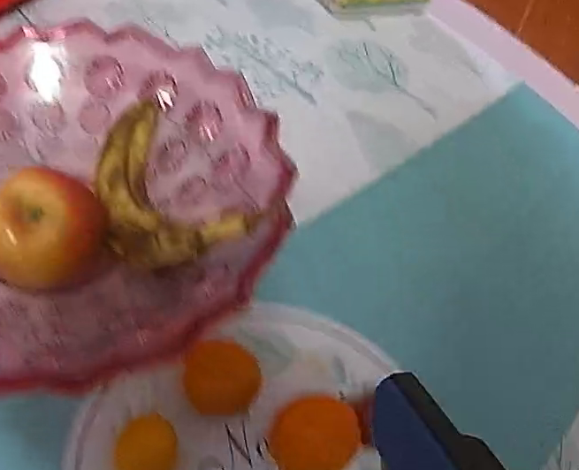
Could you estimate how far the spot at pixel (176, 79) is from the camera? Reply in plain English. The camera is 35.4 cm from the spot at pixel (176, 79).
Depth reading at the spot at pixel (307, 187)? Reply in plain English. The spot at pixel (307, 187) sits about 39.2 cm away.
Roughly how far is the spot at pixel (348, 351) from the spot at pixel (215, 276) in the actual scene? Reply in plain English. They're about 10.4 cm apart.
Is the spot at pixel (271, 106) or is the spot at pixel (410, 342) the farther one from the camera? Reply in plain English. That's the spot at pixel (271, 106).
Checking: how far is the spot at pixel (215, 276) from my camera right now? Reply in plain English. Maybe 26.2 cm.
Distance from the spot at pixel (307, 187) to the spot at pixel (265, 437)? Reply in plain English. Best guess: 18.4 cm.
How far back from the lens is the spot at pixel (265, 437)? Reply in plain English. Depth: 27.6 cm.
